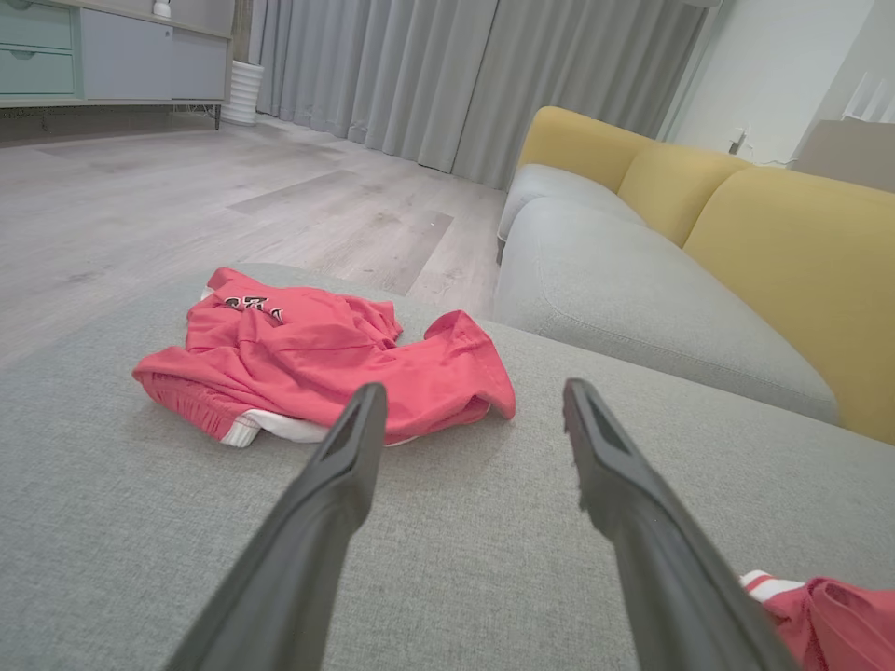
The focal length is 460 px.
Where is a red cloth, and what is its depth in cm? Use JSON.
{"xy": [287, 346], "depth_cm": 27.6}
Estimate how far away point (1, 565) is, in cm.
17.3
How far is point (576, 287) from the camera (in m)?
0.78
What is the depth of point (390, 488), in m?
0.25
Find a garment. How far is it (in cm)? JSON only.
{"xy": [850, 627], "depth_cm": 19.1}
